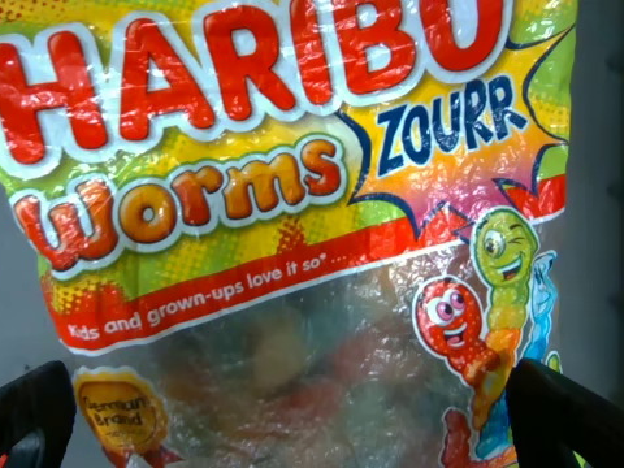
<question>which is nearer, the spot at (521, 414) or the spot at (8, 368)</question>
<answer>the spot at (521, 414)</answer>
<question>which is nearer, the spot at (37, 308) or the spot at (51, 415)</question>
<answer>the spot at (51, 415)</answer>
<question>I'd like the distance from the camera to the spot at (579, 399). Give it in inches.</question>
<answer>3.0 inches</answer>
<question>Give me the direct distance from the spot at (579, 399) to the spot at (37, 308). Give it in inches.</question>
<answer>5.1 inches</answer>
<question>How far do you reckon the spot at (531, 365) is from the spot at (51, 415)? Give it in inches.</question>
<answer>3.9 inches</answer>
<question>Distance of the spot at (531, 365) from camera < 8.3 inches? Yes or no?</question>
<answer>yes</answer>
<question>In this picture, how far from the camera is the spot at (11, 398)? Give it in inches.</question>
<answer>2.8 inches</answer>
